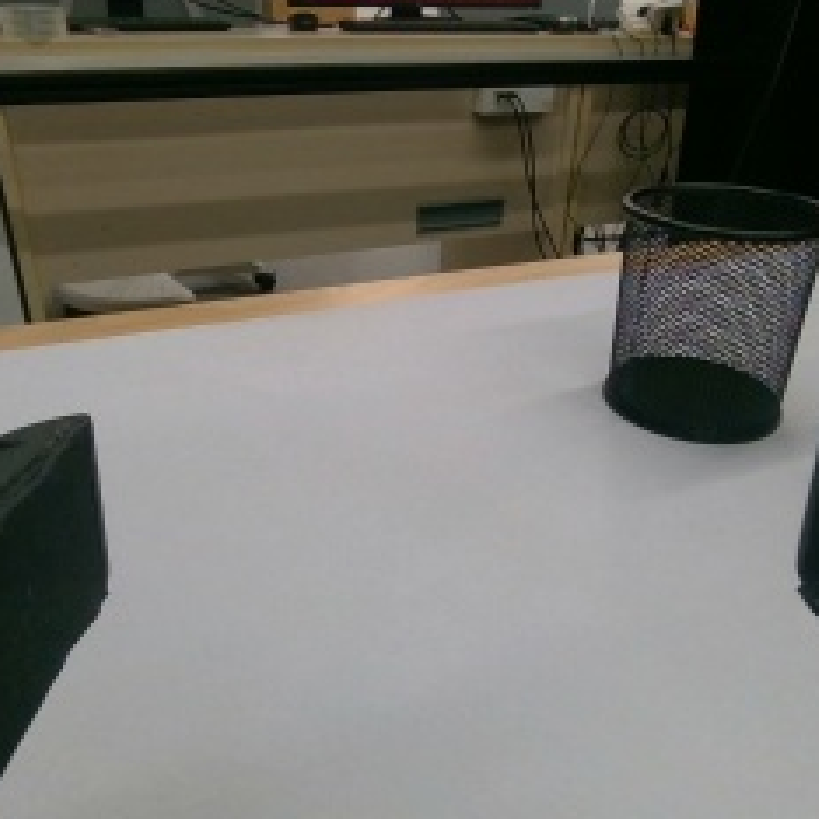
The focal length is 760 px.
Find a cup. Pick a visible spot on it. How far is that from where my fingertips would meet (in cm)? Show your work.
Where the fingertips would meet: pixel (438, 442), depth ≈ 11.2 cm
Cup: pixel (719, 243), depth ≈ 30.1 cm
Forward = object depth − fingertip depth = 30.1 − 11.2 = 18.9 cm
Right of the fingertips ≈ 13.0 cm
Down from the fingertips ≈ -6.8 cm
Total distance = √(forward² + right² + down²) = √(18.9² + 13.0² + (-6.8)²) = 23.9 cm
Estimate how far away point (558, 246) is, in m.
1.77
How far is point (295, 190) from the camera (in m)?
1.50
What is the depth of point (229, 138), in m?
1.40
